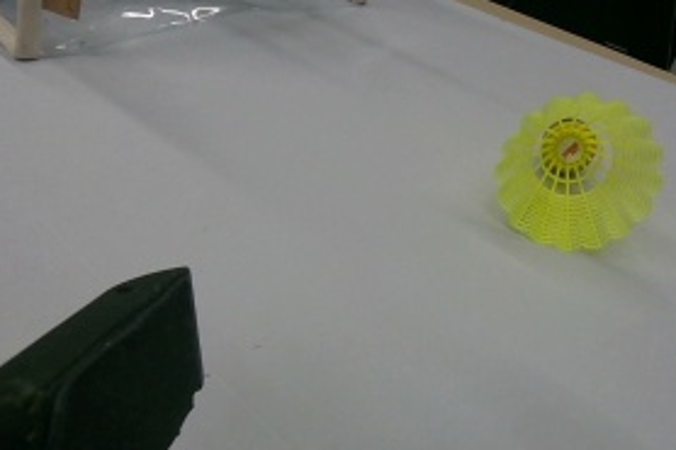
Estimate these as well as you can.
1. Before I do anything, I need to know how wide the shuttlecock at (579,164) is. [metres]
0.065 metres
